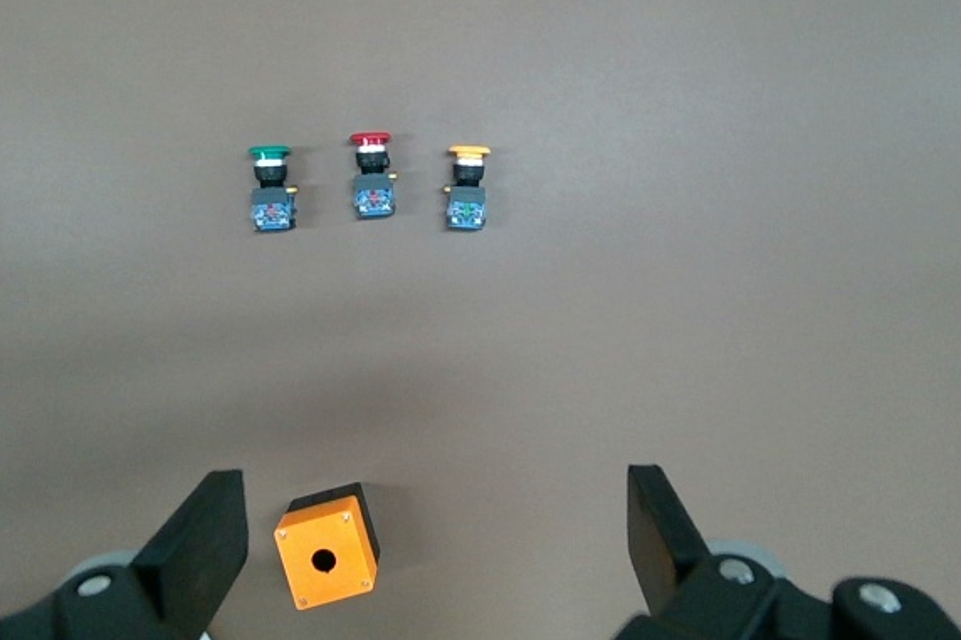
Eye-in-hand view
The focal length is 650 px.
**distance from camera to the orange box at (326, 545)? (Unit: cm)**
58.2

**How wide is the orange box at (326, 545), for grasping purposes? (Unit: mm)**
84

